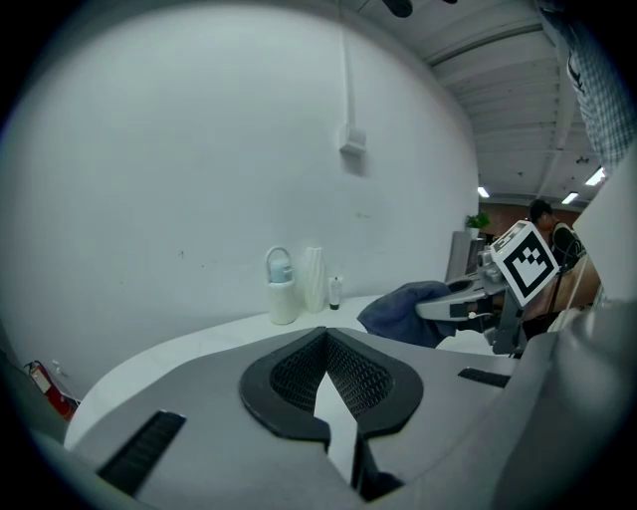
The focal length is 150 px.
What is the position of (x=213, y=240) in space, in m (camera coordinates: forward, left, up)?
(0.355, 0.294, 0.039)

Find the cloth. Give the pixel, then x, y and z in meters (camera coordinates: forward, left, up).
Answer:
(403, 308), at (0.205, -0.124, -0.081)

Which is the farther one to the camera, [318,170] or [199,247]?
[318,170]

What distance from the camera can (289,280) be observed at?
39.4 cm

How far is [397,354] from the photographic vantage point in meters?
0.069

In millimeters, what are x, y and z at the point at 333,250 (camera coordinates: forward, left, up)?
(518, -42, 15)

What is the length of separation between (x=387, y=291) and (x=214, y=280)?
27.90 inches

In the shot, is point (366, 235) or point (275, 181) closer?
point (275, 181)

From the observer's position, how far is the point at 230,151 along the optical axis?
323 millimetres

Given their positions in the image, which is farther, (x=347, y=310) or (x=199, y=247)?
(x=347, y=310)

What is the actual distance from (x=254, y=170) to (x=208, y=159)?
5.15 inches

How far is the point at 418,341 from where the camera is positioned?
0.633ft

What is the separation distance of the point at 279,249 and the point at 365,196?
14.58 inches

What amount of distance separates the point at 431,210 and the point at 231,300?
41.51 inches

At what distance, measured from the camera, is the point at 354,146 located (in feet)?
1.410

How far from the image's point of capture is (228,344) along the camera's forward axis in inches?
12.14

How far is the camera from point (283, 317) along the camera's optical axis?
15.69 inches

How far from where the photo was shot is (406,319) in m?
0.202
